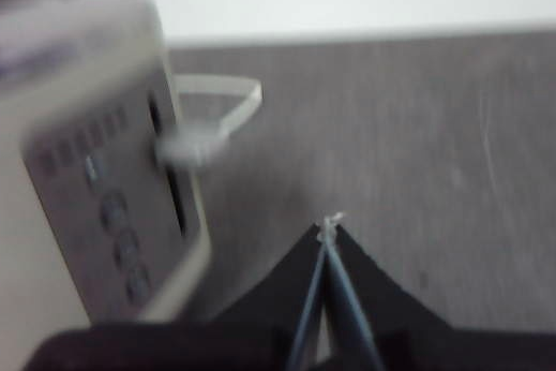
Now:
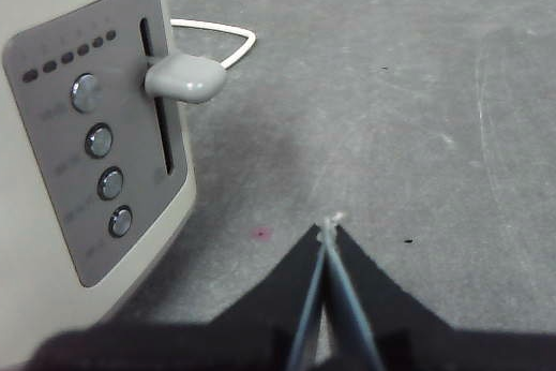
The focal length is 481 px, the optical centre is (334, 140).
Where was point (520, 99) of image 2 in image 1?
[524, 128]
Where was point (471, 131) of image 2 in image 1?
[478, 164]
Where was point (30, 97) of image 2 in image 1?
[48, 171]
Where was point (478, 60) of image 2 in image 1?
[480, 94]
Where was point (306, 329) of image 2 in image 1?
on the gripper
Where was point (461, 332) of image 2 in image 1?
on the gripper
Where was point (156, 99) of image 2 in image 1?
[167, 165]
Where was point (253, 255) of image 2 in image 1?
hidden
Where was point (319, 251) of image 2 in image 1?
on the gripper
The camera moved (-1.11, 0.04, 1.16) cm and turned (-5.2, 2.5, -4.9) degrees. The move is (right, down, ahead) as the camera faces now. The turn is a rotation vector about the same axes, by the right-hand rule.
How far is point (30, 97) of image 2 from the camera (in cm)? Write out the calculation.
Match in image 1: (48, 171)
Lens distortion: small
With the camera's turn undone = (48, 171) rotated by (5.2, -2.5, 4.9) degrees = (19, 101)
Shift in x = 19 - 30 = -11 px
Pixels from centre = 19 - 334 = -315 px
Depth = (focal length × move right - pixels from centre × move ahead) / shift = (481 × (-1.11) - (-315) × 1.16) / (-11) = (-533.91 - (-365.4)) / (-11) = -168.51 / (-11) = 15.3 cm
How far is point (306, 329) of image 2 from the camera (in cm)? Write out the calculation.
Match in image 1: it moves with the camera, so can't triangulate
Estimated depth ≈ 9.2 cm
